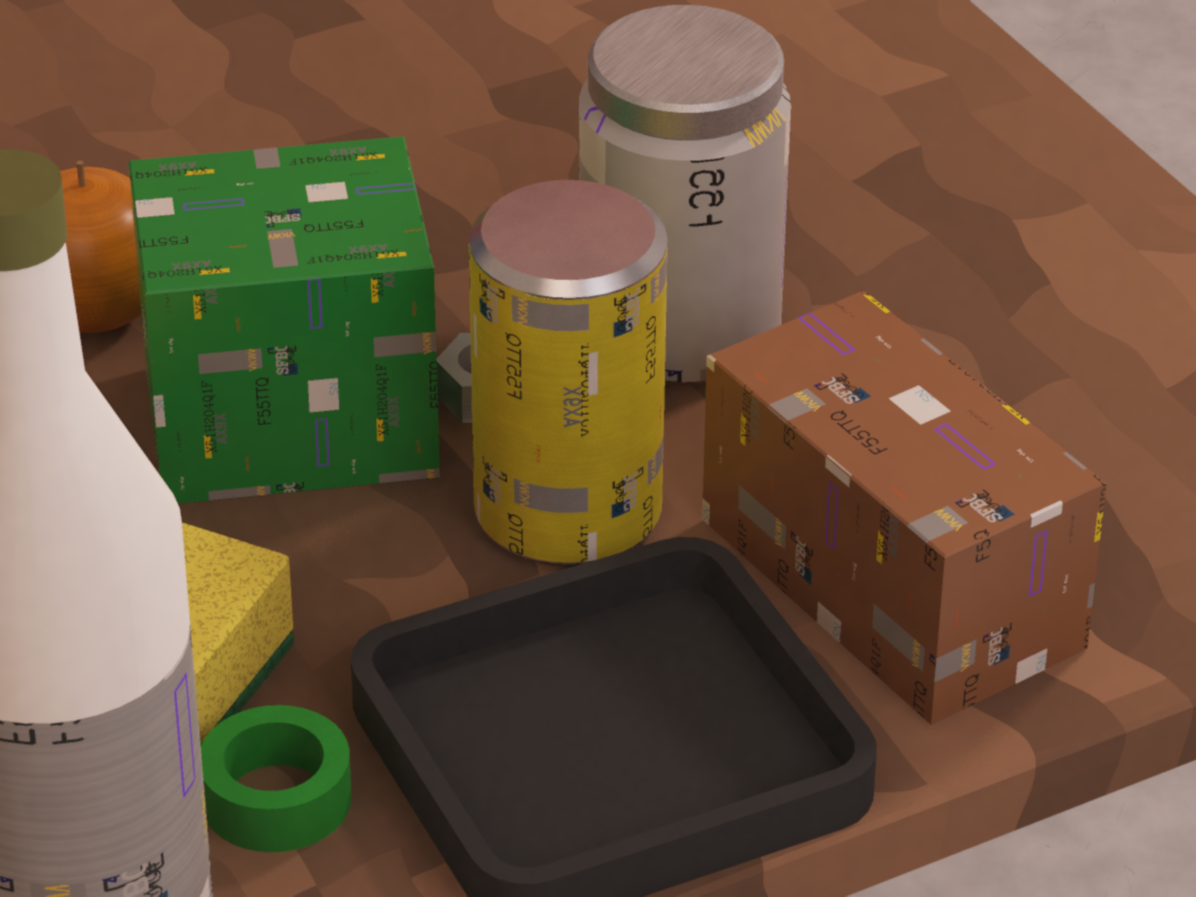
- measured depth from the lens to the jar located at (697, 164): 1.32 meters
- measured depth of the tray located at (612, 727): 1.23 meters
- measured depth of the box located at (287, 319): 1.29 meters
